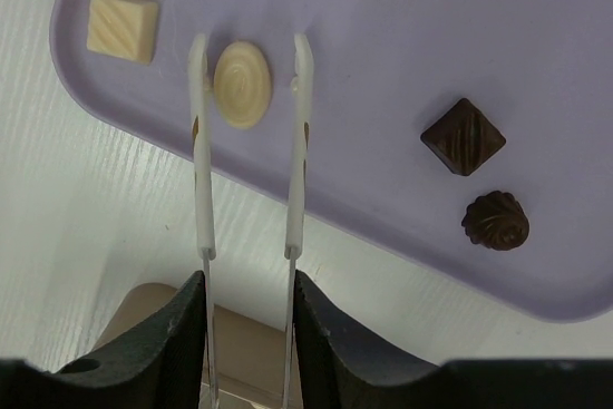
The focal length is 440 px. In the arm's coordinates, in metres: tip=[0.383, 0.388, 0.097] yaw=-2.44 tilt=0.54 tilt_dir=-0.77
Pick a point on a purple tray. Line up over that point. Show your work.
Purple tray: at (505, 27)
Where the gripper would land: (259, 205)
Error right in the picture: about 0.109 m
Error up in the picture: about 0.085 m
Picture right, in the arm's axes = (cos(yaw), sin(yaw)) = (cos(-2.44), sin(-2.44)) = (-0.764, -0.645)
Picture up, in the arm's axes = (-sin(yaw), cos(yaw)) = (0.645, -0.764)
Move = error right * picture right + error up * picture up = 0.109 * (-0.764, -0.645) + 0.085 * (0.645, -0.764) = (-0.028, -0.135) m
Goal = tip + move = (0.383, 0.388) + (-0.028, -0.135) = (0.355, 0.253) m
Distance to move = sqrt((-0.028)^2 + (-0.135)^2) = 0.138 m
Lined up already (within 0.02 m)? 0.138 >= 0.02, so no
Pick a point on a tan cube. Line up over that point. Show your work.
Tan cube: at (120, 23)
Where the gripper would land: (259, 205)
Error right in the picture: about -0.057 m
Error up in the picture: about 0.086 m
Picture right, in the arm's axes = (cos(yaw), sin(yaw)) = (cos(-2.44), sin(-2.44)) = (-0.764, -0.645)
Picture up, in the arm's axes = (-sin(yaw), cos(yaw)) = (0.645, -0.764)
Move = error right * picture right + error up * picture up = -0.057 * (-0.764, -0.645) + 0.086 * (0.645, -0.764) = (0.099, -0.029) m
Goal = tip + move = (0.383, 0.388) + (0.099, -0.029) = (0.482, 0.359) m
Distance to move = sqrt(0.099^2 + (-0.029)^2) = 0.103 m
Lined up already (within 0.02 m)? 0.103 >= 0.02, so no
